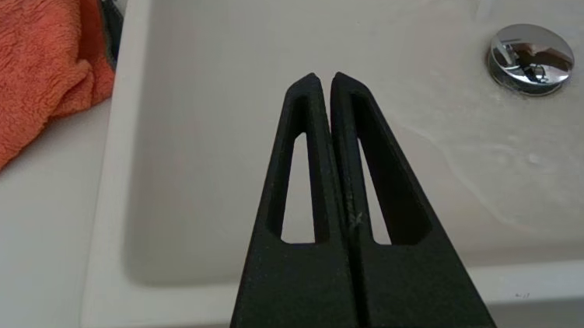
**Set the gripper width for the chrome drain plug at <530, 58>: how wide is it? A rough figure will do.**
7 cm

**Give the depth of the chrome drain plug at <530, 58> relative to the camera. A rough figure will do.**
42 cm

